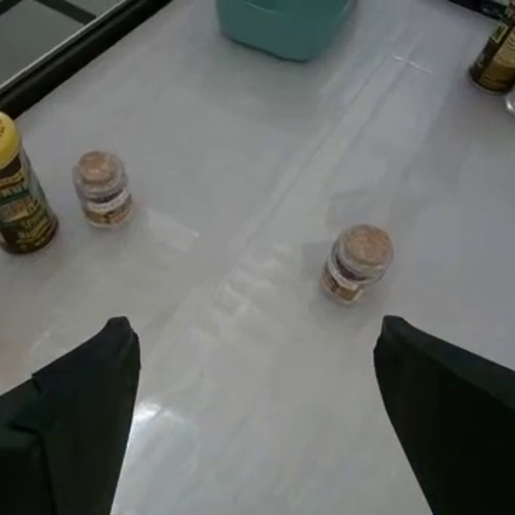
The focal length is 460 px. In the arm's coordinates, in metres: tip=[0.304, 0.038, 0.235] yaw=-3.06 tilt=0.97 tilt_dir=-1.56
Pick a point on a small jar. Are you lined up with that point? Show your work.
Small jar: pixel (359, 259)
Spot straight below the gripper: (199, 495)
Error right in the image ≈ 0.101 m
Error up in the image ≈ 0.134 m
Image right, in the arm's axes = (cos(yaw), sin(yaw)) = (cos(-3.06), sin(-3.06)) = (-0.997, -0.082)
Image up, in the arm's axes = (-sin(yaw), cos(yaw)) = (0.082, -0.997)
Move = error right × image right + error up × image up = 0.101 × (-0.997, -0.082) + 0.134 × (0.082, -0.997) = (-0.090, -0.142) m
New position = tip + move = (0.304, 0.038) + (-0.090, -0.142) = (0.214, -0.104) m
Length of the move = √((-0.090)² + (-0.142)²) = 0.168 m
Lined up (within 0.02 m)? 0.168 ≥ 0.02, so no
